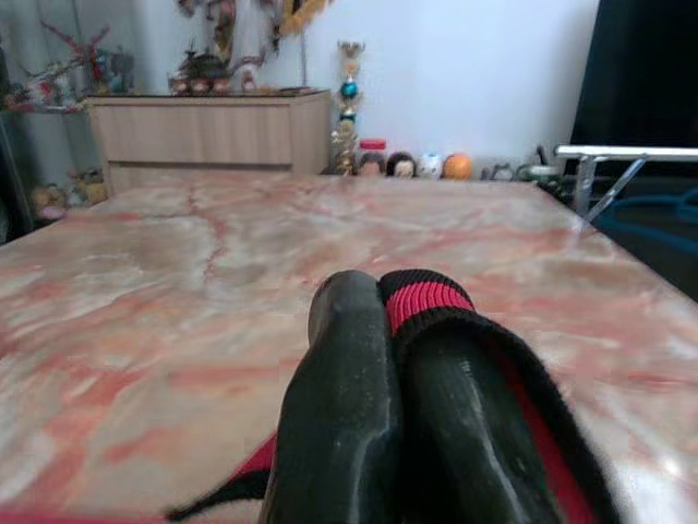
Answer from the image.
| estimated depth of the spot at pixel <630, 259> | 57 cm |
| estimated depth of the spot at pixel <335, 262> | 55 cm |
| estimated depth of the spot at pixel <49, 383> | 34 cm |
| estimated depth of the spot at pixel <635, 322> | 42 cm |
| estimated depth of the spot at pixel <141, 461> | 27 cm |
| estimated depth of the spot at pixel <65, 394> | 33 cm |
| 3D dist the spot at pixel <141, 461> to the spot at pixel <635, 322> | 43 cm |
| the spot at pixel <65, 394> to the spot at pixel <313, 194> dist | 61 cm |
